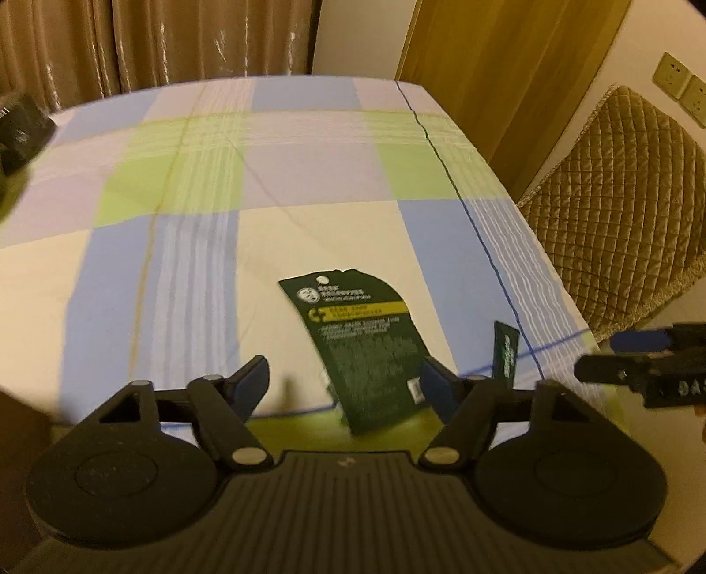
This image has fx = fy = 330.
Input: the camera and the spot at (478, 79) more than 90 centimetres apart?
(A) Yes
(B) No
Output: (B)
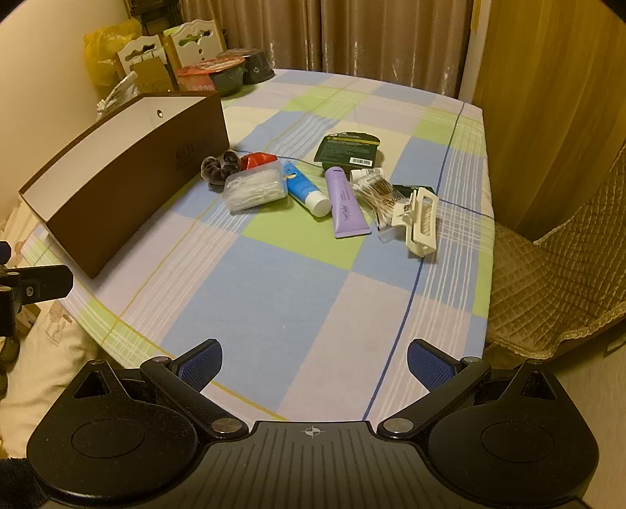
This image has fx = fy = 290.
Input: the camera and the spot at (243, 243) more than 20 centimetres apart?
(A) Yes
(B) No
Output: (A)
